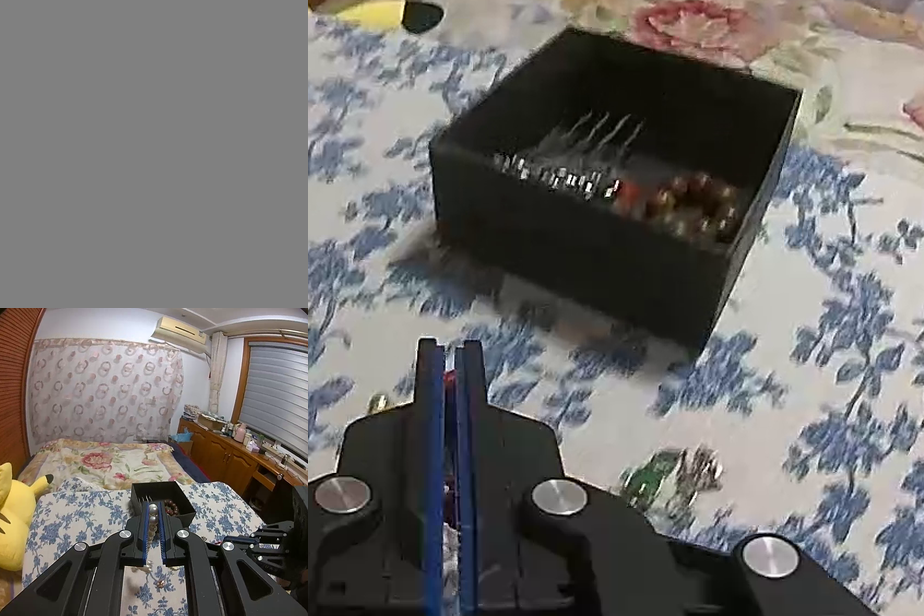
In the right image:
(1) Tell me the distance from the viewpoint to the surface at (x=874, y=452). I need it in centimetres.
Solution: 24.6cm or so.
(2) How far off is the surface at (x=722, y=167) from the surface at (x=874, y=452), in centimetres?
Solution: They're about 16.6cm apart.
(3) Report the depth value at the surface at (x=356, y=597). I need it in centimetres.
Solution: That's 6.8cm.
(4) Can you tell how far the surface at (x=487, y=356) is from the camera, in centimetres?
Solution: About 25.8cm from the camera.
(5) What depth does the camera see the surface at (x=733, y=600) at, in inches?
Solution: Estimated at 2.9in.
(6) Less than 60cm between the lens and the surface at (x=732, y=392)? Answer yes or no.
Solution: Yes.
